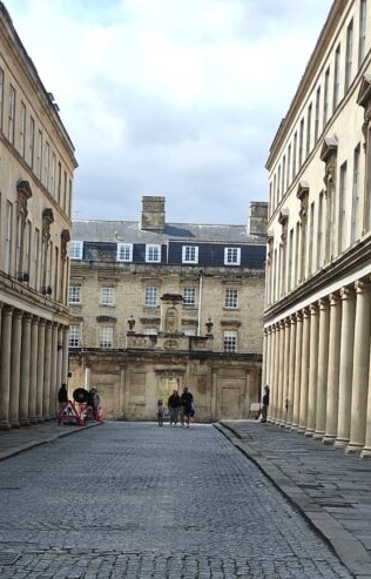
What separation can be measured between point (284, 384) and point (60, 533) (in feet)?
145

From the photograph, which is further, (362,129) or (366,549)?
(362,129)

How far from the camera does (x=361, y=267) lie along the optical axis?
1280 inches

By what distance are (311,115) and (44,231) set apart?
12.9m

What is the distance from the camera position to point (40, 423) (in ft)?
175

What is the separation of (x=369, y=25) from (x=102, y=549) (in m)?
23.7

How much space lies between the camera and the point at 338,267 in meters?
36.5

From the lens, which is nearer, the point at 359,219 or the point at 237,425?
the point at 359,219

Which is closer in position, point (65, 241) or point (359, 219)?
point (359, 219)

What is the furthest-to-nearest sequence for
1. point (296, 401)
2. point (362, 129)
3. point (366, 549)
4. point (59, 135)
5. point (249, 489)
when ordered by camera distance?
point (59, 135) → point (296, 401) → point (362, 129) → point (249, 489) → point (366, 549)

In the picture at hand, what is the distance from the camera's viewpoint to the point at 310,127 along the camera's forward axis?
4992 centimetres

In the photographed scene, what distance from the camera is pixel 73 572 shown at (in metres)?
11.8

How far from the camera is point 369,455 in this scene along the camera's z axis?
30.3 meters

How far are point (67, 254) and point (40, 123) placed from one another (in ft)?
45.6

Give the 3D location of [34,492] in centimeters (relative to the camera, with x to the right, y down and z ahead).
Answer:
(-235, 315, 1991)

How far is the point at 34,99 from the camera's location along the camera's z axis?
50487 millimetres

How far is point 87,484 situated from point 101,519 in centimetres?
563

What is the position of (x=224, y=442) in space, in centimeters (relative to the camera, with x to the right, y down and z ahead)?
(127, 496, 4214)

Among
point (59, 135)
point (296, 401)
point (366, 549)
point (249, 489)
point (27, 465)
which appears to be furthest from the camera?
point (59, 135)

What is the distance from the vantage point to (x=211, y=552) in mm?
13352

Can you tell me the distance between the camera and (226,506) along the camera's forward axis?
724 inches

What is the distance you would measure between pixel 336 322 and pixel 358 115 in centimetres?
661

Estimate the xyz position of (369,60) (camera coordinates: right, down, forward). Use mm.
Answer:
(4816, -6002, 33403)
